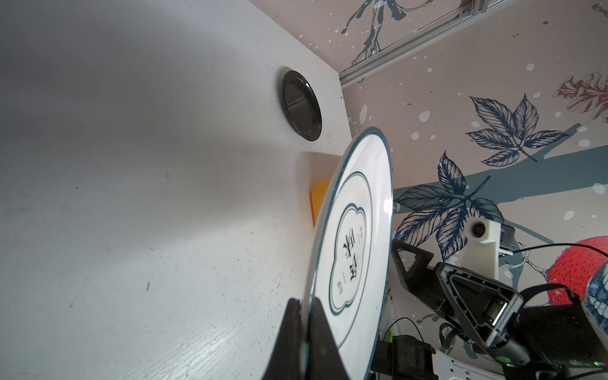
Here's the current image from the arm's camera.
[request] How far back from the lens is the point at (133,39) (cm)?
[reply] 23.6 cm
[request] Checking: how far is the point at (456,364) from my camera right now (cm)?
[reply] 45.0 cm
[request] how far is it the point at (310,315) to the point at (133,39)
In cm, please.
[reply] 31.4 cm
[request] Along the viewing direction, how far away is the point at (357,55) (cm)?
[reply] 72.4 cm
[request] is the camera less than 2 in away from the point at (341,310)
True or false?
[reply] false
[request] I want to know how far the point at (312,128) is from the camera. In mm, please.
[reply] 516 mm
